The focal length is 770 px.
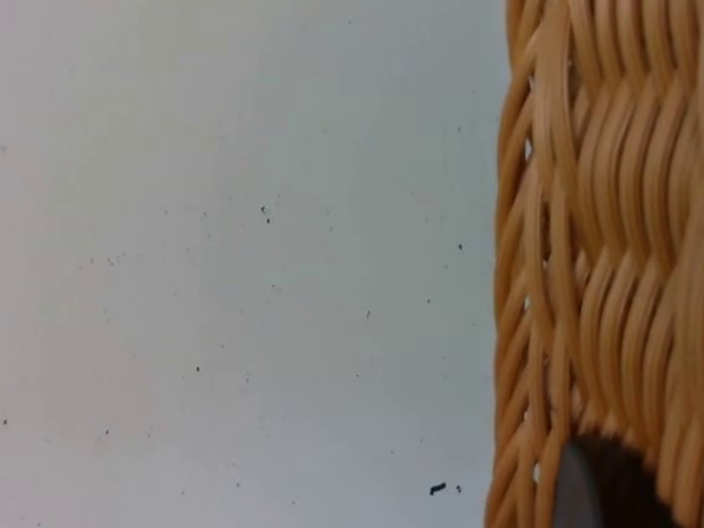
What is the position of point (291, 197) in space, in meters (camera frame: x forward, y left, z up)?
(0.283, 0.022, 0.024)

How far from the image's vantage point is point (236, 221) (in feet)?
0.896

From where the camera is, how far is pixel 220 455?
280 mm

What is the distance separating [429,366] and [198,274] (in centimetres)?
11.0

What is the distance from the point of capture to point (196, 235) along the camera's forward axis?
0.872 ft

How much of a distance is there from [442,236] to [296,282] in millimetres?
69

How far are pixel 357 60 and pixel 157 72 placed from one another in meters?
0.076

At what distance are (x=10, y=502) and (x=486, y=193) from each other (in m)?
0.212

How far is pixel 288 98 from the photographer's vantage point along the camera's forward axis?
27.7 cm

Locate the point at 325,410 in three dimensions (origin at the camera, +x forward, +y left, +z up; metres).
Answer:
(0.301, 0.010, -0.058)

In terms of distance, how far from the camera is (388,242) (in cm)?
30.7

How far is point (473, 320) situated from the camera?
33.3 cm

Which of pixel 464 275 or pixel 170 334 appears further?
pixel 464 275

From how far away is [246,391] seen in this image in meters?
0.282

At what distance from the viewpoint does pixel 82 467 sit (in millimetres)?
256

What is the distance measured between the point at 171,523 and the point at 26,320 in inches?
3.47

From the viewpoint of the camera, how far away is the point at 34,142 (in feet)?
0.781

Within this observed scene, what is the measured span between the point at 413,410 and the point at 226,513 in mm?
87

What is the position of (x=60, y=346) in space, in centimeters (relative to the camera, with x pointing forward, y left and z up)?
(24.9, 9.3, -2.6)

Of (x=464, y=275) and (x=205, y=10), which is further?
(x=464, y=275)
